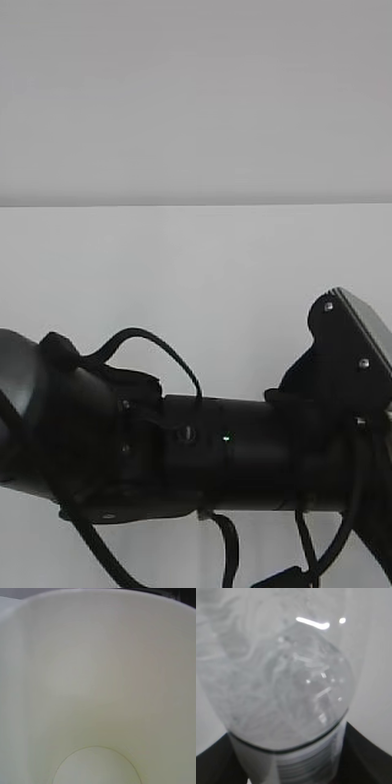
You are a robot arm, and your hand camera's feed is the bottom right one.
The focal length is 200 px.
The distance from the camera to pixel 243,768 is 9.3 centimeters.
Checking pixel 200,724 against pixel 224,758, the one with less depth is pixel 224,758.
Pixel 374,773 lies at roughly 6.4 centimeters from the camera.
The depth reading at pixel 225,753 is 7.7 centimeters.
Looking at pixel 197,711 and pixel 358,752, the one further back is pixel 197,711.
